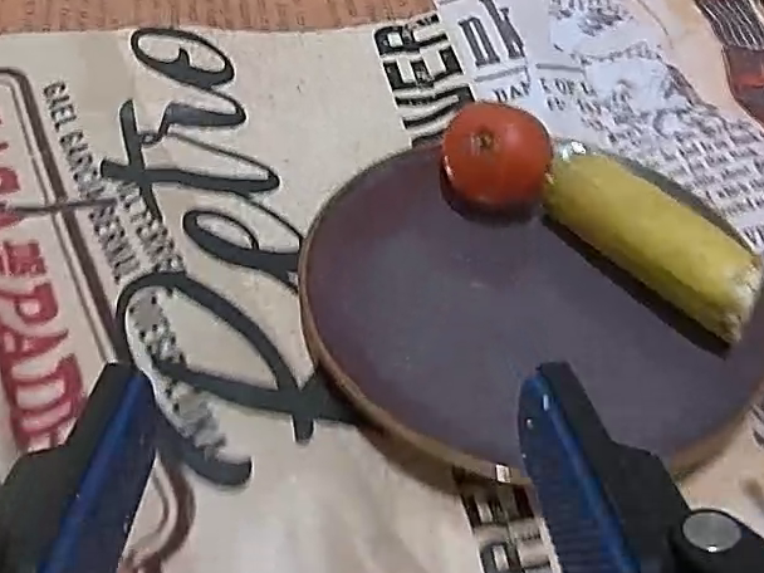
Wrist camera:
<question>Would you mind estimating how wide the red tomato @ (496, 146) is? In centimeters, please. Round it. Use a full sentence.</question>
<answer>The true width of the red tomato @ (496, 146) is 5 cm.</answer>
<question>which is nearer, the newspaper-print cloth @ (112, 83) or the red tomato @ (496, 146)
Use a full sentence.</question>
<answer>Between the newspaper-print cloth @ (112, 83) and the red tomato @ (496, 146), the one more in the foreground is the red tomato.</answer>
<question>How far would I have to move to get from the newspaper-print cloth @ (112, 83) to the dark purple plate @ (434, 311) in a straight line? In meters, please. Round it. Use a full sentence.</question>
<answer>The segment joining the newspaper-print cloth @ (112, 83) and the dark purple plate @ (434, 311) has a length of 0.22 m.</answer>
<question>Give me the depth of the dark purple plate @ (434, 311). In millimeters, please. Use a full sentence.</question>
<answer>The camera sees the dark purple plate @ (434, 311) at a depth of 304 mm.</answer>
